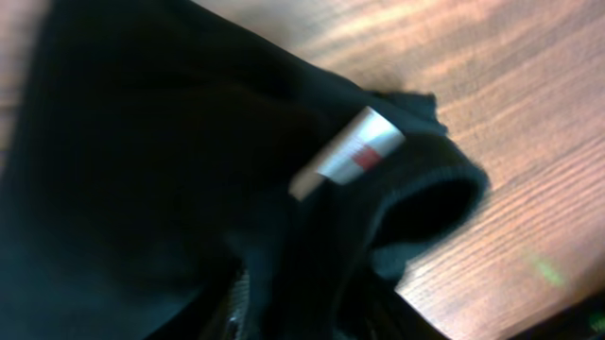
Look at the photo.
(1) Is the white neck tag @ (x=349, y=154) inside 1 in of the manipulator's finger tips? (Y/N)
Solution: N.
